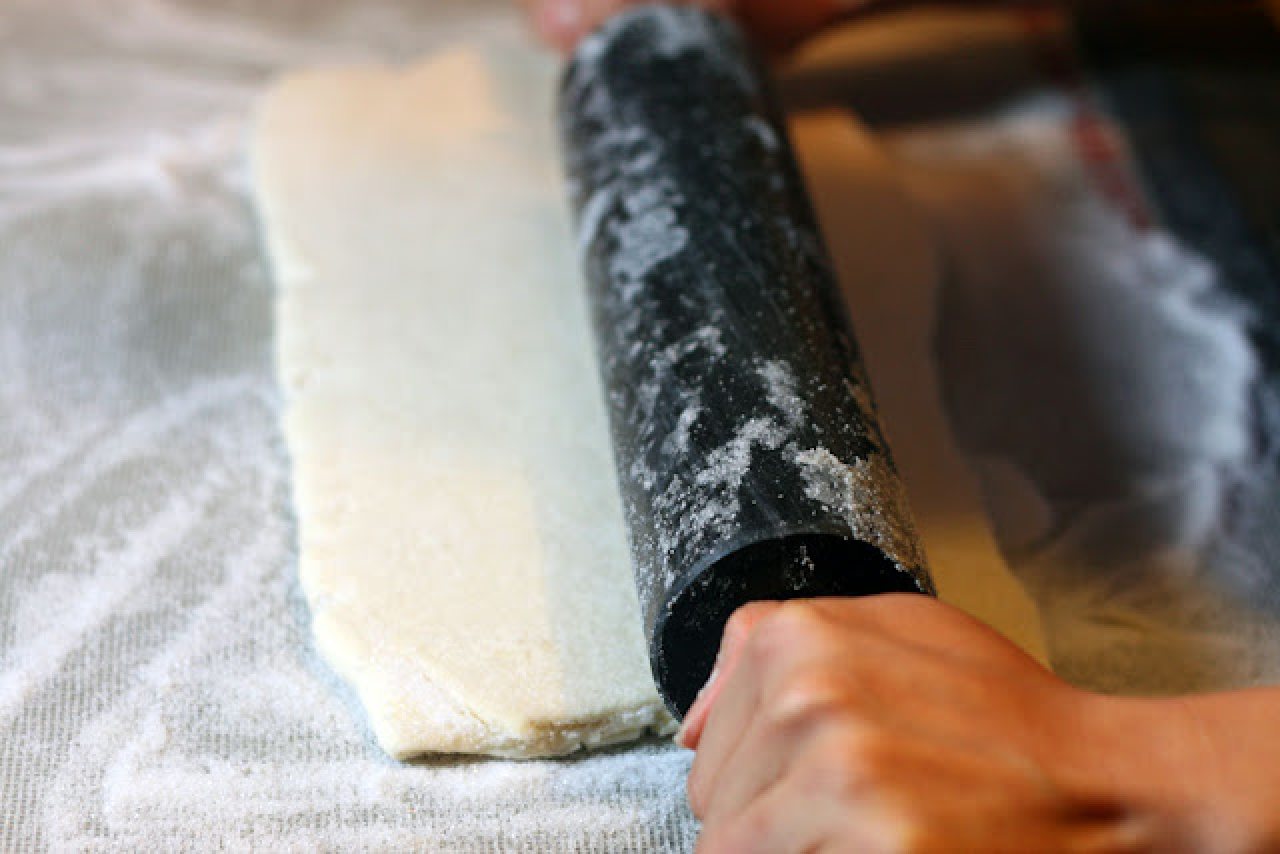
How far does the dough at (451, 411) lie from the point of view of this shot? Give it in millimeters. 530 millimeters.
